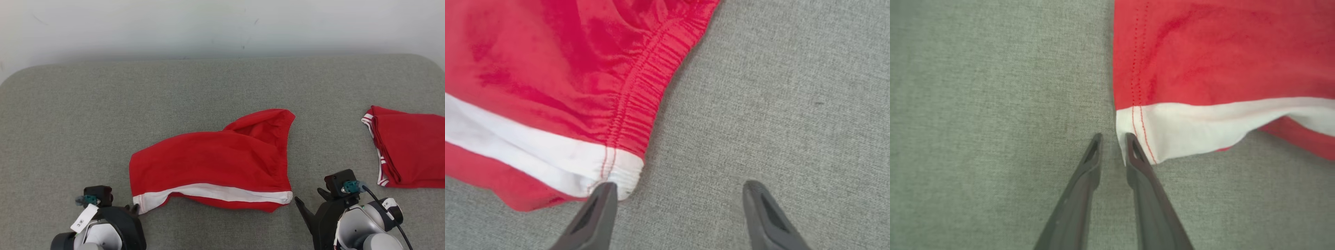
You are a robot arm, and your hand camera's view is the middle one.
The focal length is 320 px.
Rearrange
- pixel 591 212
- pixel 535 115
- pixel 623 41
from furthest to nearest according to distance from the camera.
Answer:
pixel 623 41
pixel 535 115
pixel 591 212

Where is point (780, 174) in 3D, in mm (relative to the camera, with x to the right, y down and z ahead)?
(52, 23, 143)

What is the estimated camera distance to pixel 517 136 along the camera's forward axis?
0.118 metres

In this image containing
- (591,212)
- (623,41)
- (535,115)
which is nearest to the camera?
(591,212)

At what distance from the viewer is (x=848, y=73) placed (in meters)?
0.158

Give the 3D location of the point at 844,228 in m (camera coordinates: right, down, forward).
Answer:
(0.079, 0.046, 0.133)

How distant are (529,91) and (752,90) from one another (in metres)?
0.099

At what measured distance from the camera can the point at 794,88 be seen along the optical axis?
157mm

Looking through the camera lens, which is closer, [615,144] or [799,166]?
[615,144]

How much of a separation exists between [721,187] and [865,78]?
0.305ft

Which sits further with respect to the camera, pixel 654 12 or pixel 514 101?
pixel 654 12

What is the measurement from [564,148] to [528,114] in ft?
0.056

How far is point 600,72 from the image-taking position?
13.4cm

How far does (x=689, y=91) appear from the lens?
0.523 feet

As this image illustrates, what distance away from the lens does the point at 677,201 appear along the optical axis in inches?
5.64

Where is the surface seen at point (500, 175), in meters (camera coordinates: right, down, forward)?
(-0.061, 0.019, 0.120)

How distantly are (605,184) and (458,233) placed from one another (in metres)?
0.098

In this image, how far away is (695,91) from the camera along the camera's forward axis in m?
0.159

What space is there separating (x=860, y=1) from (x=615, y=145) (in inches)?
6.22

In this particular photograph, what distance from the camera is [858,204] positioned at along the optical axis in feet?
0.446

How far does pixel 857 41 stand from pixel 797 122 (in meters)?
0.059

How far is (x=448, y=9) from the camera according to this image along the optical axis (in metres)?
0.123

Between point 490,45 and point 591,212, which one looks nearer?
point 591,212
